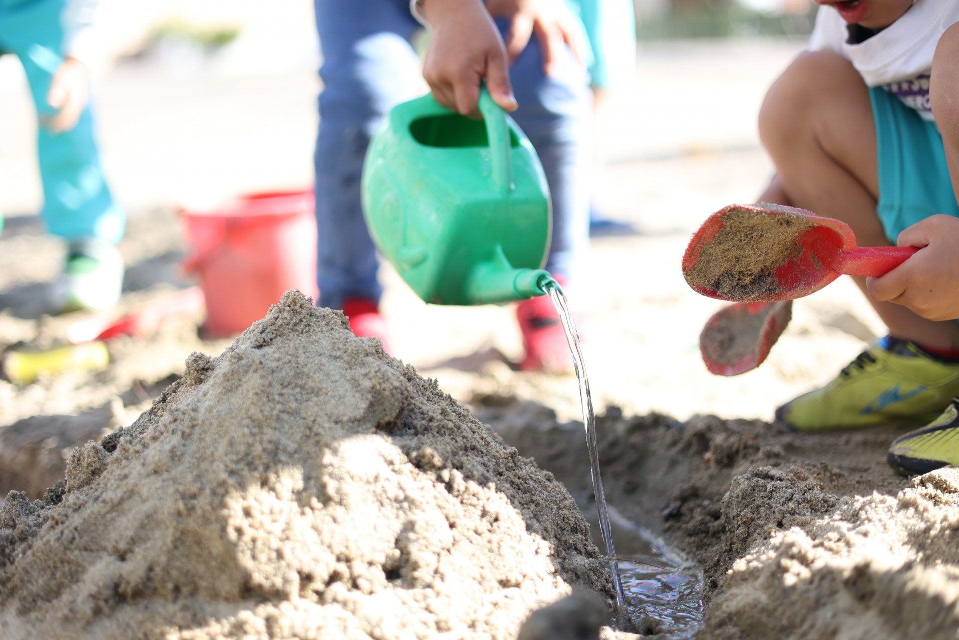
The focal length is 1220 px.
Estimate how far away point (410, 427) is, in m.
0.890
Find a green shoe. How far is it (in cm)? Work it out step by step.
Pixel: (88, 277)
Opposite edges: (60, 312), (113, 246)
Span in pixels = √((113 - 60)² + (312 - 246)²) = 85 px
Physical span ≈ 11.7 cm
Distance from the camera = focal length · physical span / span in pixels = 1220 · 11.7 / 85 = 167.9 cm
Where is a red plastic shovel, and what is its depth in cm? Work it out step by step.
Pixel: (777, 253)
Opposite edges: (683, 257), (915, 251)
Span in pixels = √((915 - 683)² + (257 - 251)²) = 232 px
Physical span ≈ 17.8 cm
Distance from the camera = focal length · physical span / span in pixels = 1220 · 17.8 / 232 = 93.6 cm
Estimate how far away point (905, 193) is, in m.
1.079
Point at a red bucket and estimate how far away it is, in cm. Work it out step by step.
Pixel: (251, 256)
Opposite edges: (204, 329), (309, 191)
Span in pixels = √((309 - 204)² + (329 - 191)²) = 173 px
Physical span ≈ 21.3 cm
Distance from the camera = focal length · physical span / span in pixels = 1220 · 21.3 / 173 = 150.2 cm
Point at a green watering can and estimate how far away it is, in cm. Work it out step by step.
Pixel: (458, 202)
Opposite edges: (399, 105), (518, 298)
Span in pixels = √((518 - 399)² + (298 - 105)²) = 227 px
Physical span ≈ 19.7 cm
Distance from the camera = focal length · physical span / span in pixels = 1220 · 19.7 / 227 = 105.9 cm
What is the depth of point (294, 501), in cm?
82.4
